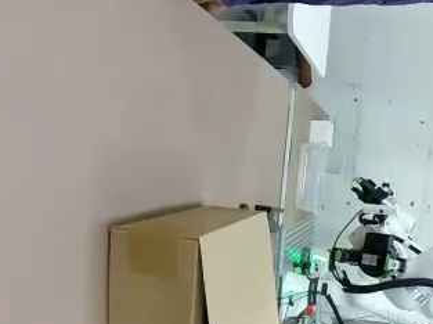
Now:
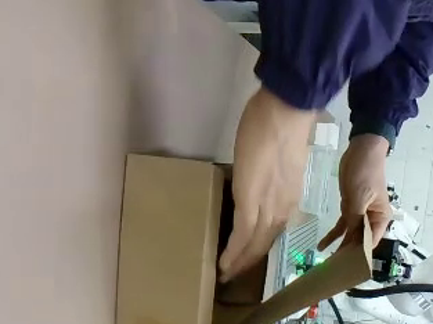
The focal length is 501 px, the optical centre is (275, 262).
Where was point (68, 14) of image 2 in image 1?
[64, 16]
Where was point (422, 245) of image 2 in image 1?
[418, 241]
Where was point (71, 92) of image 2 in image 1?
[68, 93]
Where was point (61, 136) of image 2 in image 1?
[59, 137]
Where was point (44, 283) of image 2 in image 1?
[44, 283]
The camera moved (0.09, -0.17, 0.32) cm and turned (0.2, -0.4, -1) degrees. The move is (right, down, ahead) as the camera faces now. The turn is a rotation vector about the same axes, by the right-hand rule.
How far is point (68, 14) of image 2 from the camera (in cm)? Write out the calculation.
In image 1: (64, 16)
Lens distortion: too large to triangulate
Depth ≈ 30.8 cm
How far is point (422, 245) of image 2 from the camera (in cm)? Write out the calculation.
In image 1: (418, 241)
Lens distortion: small
Without the rotation = (418, 241) rotated by (-0.2, 0.4, 1) degrees = (422, 245)
Shift in x = 422 - 422 = 0 px, too small to triangulate
Depth ≈ 326.5 cm
